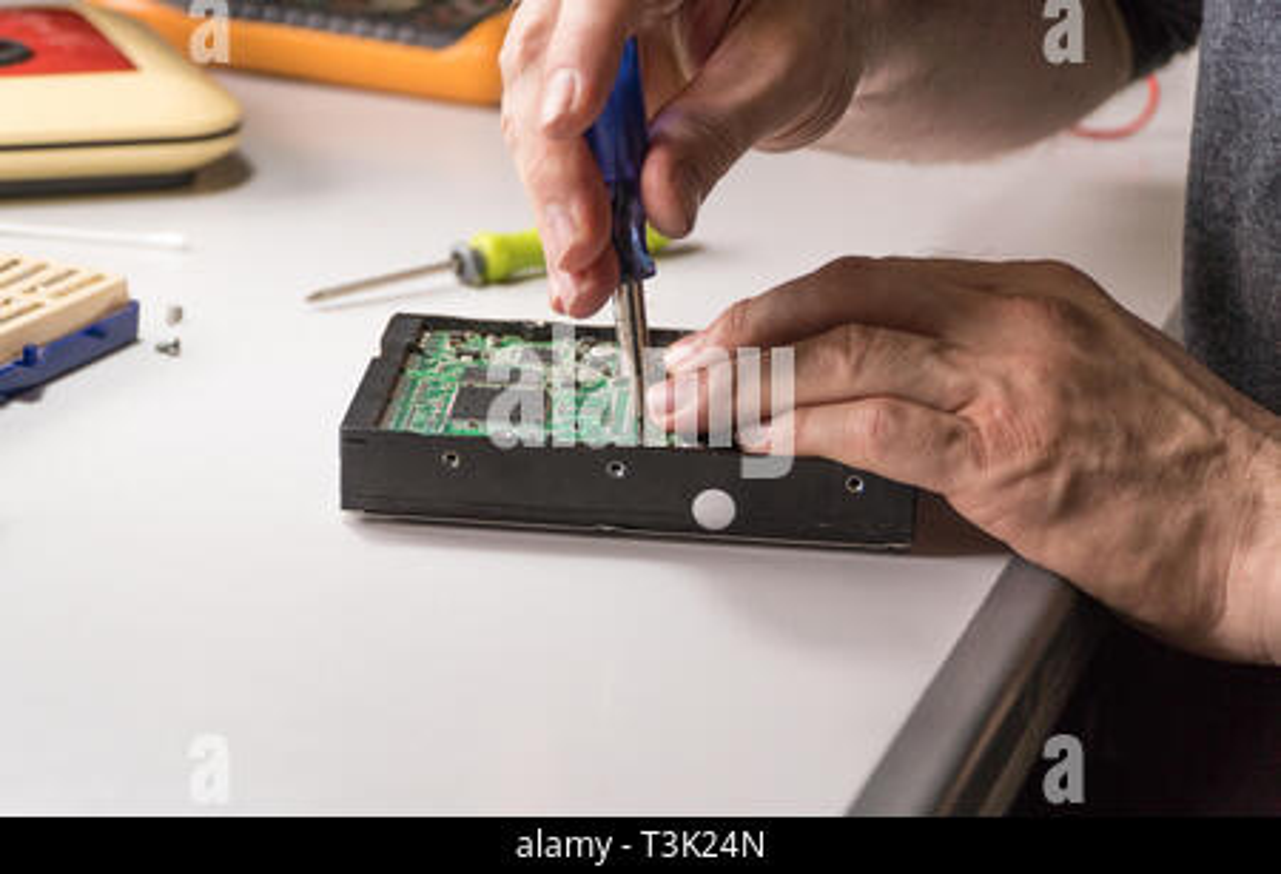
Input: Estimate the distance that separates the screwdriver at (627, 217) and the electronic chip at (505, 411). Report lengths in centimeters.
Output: 6.7 cm
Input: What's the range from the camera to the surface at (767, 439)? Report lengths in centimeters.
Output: 67.2 cm
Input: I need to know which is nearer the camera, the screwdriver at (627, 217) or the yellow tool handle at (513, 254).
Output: The screwdriver
